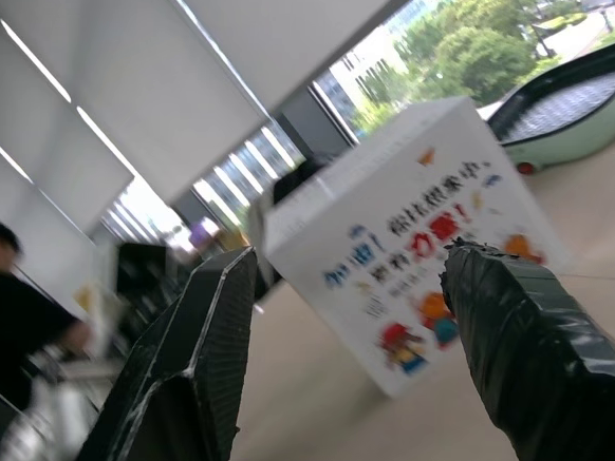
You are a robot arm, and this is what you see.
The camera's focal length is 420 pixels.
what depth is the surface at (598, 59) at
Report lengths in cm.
46.5cm
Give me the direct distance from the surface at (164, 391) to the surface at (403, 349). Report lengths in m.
0.251m
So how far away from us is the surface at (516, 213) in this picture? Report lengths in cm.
26.2cm
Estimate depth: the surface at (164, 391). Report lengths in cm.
5.9cm
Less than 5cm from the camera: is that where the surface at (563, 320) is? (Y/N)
N
